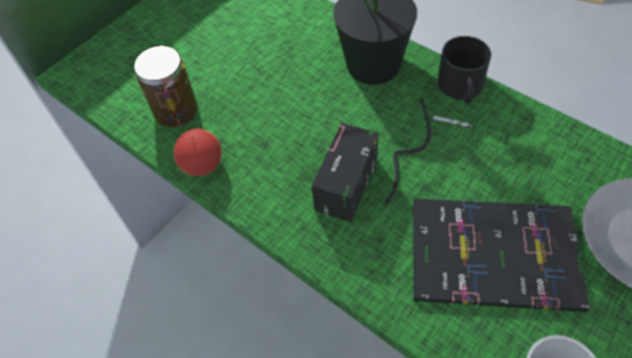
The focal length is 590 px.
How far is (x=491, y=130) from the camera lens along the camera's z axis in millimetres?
1000

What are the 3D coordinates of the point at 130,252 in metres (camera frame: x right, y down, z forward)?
(-0.540, 0.213, 1.724)

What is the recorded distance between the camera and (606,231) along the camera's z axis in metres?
0.881

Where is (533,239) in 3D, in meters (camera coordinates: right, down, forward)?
(0.321, 0.089, 0.873)

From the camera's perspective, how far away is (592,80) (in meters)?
1.976

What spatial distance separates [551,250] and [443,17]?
4.937 feet

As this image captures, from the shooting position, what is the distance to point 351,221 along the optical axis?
36.11 inches

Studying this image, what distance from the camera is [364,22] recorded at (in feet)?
3.204

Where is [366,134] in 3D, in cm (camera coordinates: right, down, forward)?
(7.9, -6.9, 91.7)

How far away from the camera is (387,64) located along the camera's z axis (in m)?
1.018

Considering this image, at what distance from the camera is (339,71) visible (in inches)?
43.00

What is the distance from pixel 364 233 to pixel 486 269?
0.186m

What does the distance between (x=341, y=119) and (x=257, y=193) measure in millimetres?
203

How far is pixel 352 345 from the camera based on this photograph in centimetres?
154.3

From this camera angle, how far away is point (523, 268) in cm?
85.0
